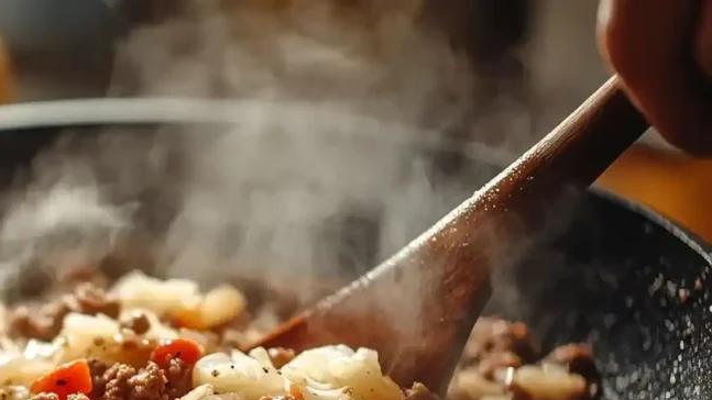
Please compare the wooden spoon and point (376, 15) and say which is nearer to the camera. The wooden spoon is in front.
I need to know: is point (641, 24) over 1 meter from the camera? no
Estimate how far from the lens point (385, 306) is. I'd say 0.510 meters.
